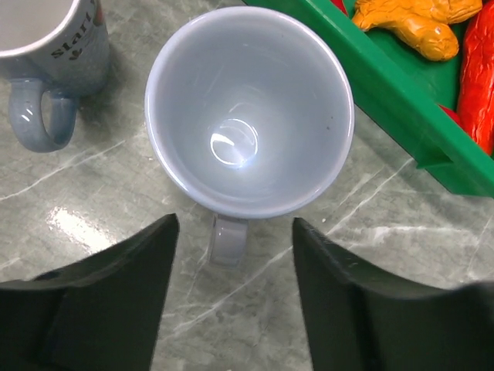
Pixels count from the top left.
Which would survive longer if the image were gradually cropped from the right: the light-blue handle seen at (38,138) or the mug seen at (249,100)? The light-blue handle
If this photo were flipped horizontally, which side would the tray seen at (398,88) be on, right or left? Left
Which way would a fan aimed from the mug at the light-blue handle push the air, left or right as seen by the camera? Left
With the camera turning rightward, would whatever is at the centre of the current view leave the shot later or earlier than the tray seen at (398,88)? Earlier
